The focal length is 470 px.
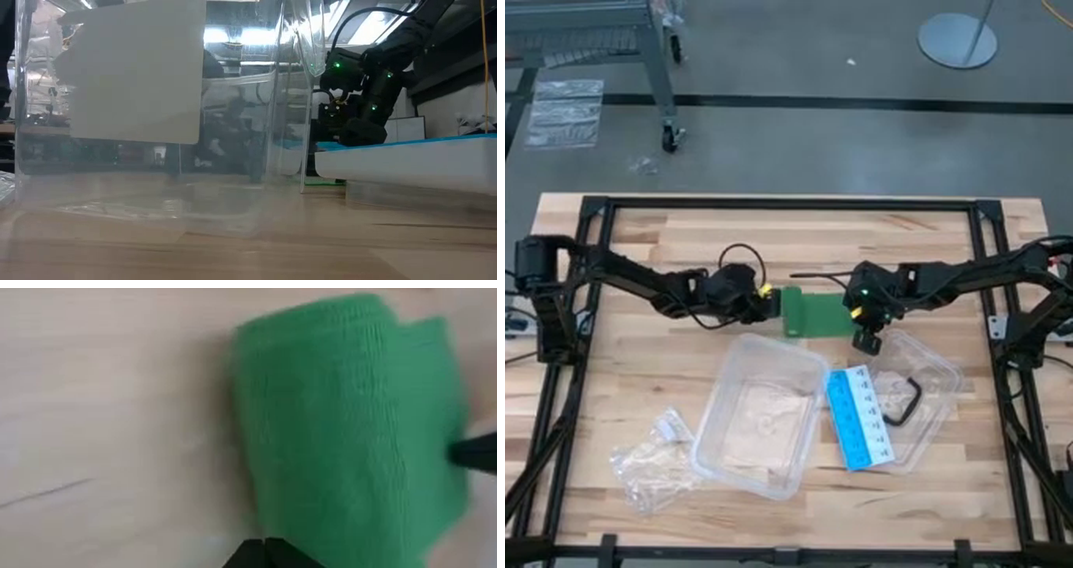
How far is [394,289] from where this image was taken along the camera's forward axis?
0.673ft

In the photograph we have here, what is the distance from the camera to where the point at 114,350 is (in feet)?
0.332

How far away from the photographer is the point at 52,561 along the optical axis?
8.7 centimetres

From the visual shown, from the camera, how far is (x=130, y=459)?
0.334ft

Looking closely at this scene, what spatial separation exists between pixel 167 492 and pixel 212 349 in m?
0.039

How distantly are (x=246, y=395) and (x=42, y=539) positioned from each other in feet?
0.206

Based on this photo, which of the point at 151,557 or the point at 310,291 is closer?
the point at 151,557

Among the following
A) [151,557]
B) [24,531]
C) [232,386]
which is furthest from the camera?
[232,386]

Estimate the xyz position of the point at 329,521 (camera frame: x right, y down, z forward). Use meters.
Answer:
(0.021, 0.025, 0.125)

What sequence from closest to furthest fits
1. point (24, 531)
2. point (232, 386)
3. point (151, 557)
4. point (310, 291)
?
point (24, 531) → point (151, 557) → point (232, 386) → point (310, 291)

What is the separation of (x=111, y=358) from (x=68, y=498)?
1.24 inches

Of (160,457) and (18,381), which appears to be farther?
(160,457)

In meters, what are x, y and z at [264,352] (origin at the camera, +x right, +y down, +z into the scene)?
(0.004, -0.019, 0.122)

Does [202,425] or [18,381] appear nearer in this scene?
[18,381]

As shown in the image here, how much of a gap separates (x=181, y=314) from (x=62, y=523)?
58mm

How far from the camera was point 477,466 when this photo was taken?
0.227 meters

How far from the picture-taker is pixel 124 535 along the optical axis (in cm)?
9.9

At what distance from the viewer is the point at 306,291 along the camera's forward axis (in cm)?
15.7

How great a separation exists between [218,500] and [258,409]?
26 mm

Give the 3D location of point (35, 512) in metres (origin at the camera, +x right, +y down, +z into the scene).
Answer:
(-0.041, 0.016, 0.085)

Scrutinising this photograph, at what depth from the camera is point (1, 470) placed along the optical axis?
0.081 meters

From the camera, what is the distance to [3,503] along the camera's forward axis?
3.17 inches
